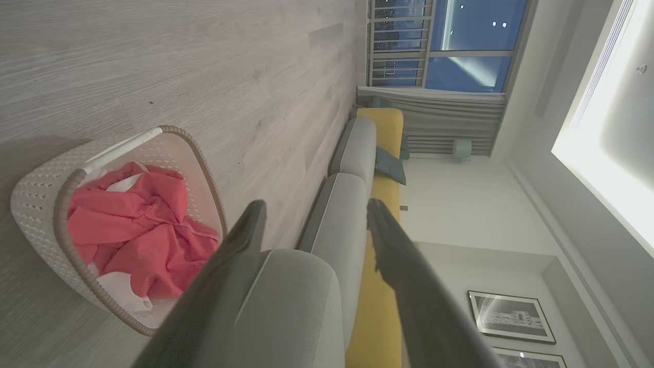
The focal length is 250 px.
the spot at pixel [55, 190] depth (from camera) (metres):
0.26
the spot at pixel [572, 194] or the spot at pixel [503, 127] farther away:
spot at pixel [503, 127]
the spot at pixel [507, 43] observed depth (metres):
3.57
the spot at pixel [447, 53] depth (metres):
3.77
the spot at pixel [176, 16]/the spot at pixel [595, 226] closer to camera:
spot at pixel [176, 16]
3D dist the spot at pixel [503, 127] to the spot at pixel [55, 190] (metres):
4.89
